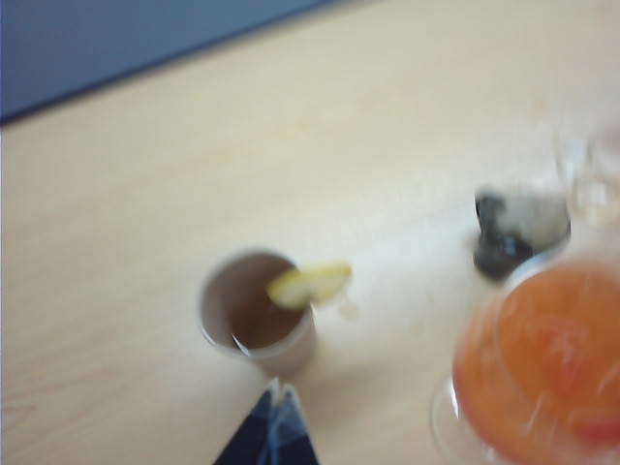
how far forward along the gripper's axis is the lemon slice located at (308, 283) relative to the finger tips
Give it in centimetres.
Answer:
15.0 cm.
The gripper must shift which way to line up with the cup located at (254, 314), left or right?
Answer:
Left.
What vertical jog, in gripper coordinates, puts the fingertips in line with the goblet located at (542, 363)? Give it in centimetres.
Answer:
Down 2.9 cm.
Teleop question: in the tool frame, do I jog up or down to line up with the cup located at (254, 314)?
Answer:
Down.
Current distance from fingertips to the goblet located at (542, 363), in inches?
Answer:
3.9 in.
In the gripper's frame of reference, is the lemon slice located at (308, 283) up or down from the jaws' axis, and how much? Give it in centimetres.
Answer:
Down 7.4 cm.
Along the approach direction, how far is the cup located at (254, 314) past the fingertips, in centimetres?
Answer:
20.8 cm.
